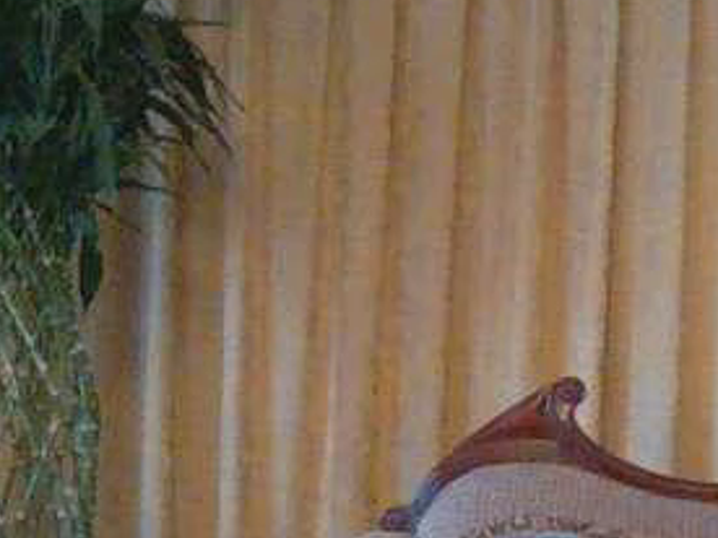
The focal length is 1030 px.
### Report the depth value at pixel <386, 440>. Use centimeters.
249.2 centimeters

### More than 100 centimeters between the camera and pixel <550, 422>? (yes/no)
yes

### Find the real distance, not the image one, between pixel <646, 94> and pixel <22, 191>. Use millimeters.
1370 millimeters

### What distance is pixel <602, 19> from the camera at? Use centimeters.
242.6 centimeters

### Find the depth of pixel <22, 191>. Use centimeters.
195.9 centimeters

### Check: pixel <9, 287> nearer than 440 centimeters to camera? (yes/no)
yes

